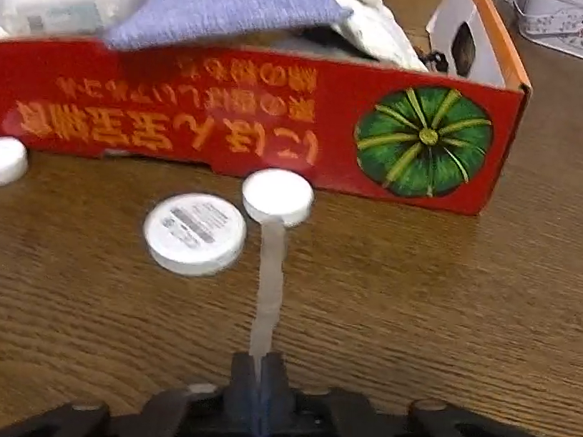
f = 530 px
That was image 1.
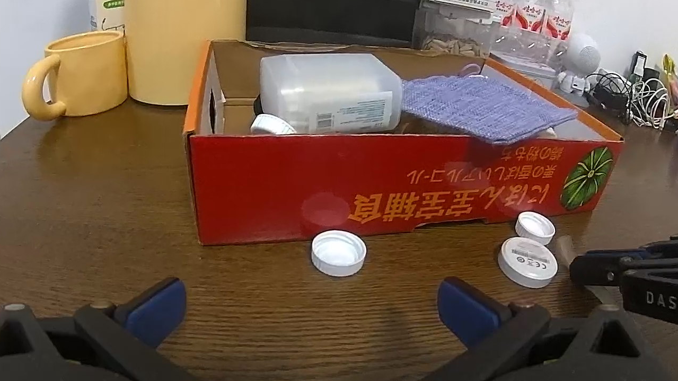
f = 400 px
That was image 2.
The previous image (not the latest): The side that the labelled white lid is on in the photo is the left.
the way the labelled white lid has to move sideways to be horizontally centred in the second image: left.
